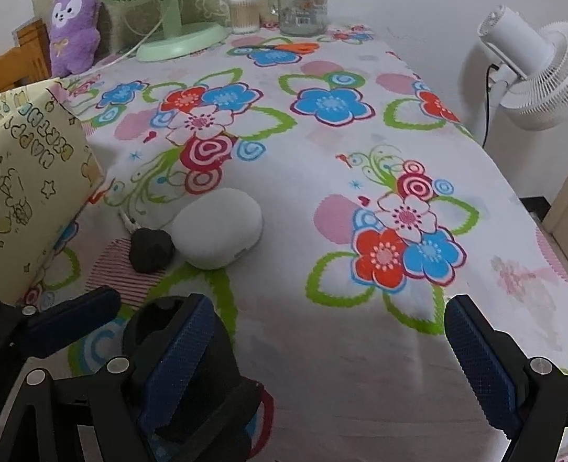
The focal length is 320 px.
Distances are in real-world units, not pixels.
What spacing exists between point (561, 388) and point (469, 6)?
79.2cm

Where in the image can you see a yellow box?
(1,193)

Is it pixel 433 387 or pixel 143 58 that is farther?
pixel 143 58

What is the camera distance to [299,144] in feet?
0.828

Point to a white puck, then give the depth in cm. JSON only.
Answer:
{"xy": [219, 227], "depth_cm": 17.7}

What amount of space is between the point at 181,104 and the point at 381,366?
0.320 m

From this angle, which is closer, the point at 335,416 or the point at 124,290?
the point at 335,416

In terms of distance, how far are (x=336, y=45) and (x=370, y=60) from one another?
0.080m

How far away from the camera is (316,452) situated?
113mm

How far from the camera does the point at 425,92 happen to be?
1.029 feet

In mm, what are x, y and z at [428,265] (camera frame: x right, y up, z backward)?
(81, -20, -169)

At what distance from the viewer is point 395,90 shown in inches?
12.45

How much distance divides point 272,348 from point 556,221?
1.357m

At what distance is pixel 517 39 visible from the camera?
0.412 m

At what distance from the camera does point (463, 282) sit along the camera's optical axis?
15.9cm

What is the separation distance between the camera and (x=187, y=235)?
6.96 inches

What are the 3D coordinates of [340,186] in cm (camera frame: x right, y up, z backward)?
(3.9, 3.0, -21.8)

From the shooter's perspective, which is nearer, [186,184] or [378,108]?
[186,184]

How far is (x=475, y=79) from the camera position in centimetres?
65.4
